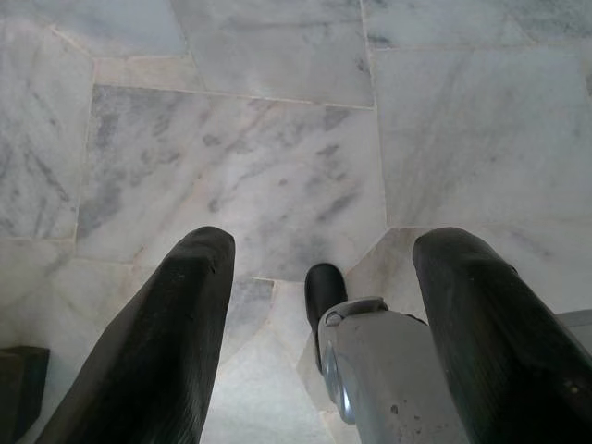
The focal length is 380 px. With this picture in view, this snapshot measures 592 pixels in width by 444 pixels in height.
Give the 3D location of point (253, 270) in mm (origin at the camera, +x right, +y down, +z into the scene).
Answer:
(-80, 86, 650)

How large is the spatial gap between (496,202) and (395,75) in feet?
0.93

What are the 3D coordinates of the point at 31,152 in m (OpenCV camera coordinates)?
(-0.480, -0.122, 0.670)

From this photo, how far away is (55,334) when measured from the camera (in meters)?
0.65

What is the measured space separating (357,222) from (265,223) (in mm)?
160

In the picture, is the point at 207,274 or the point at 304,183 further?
the point at 304,183

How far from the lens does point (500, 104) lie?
66.2 centimetres

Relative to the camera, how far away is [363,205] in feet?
2.14

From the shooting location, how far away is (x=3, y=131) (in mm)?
672

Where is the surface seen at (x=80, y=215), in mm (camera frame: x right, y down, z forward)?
(-388, -9, 662)

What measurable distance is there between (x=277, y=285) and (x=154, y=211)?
0.826 ft

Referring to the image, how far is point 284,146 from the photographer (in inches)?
25.95

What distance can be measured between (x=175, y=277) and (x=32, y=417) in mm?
748

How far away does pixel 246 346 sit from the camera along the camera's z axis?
0.64 meters

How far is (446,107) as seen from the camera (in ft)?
2.17

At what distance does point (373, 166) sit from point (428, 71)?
0.641 feet

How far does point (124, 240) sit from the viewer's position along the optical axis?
0.66m

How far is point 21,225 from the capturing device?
66.6 centimetres

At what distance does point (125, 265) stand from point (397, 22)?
64.3cm

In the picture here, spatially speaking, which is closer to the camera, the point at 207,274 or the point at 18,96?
the point at 207,274

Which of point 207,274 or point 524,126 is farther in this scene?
point 524,126
